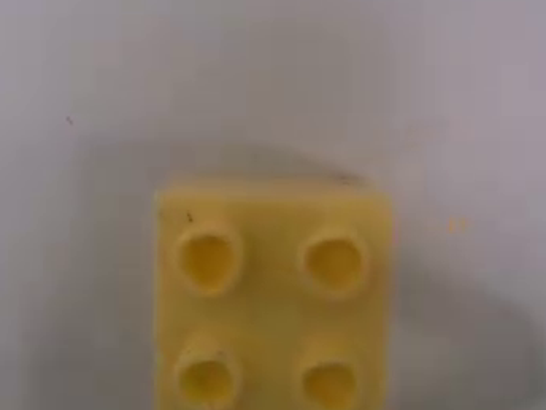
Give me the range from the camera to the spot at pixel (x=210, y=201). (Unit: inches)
The depth is 3.3 in.
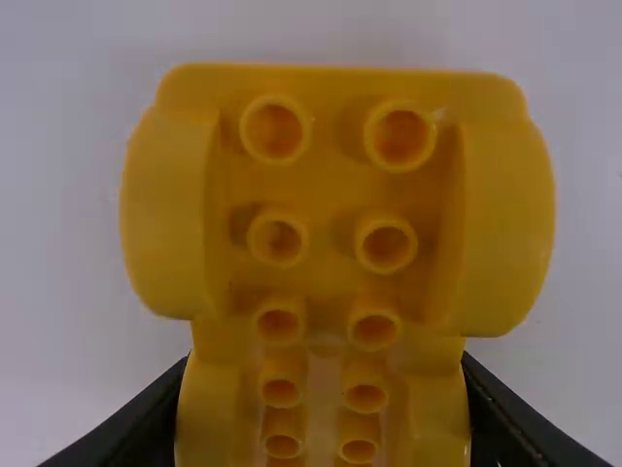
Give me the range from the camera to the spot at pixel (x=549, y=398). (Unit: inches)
The depth is 4.4 in.
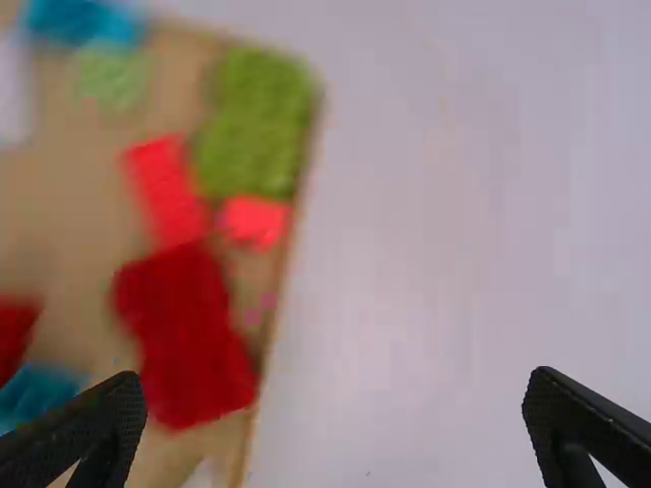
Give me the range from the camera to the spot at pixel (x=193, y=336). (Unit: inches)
The depth is 8.6 in.
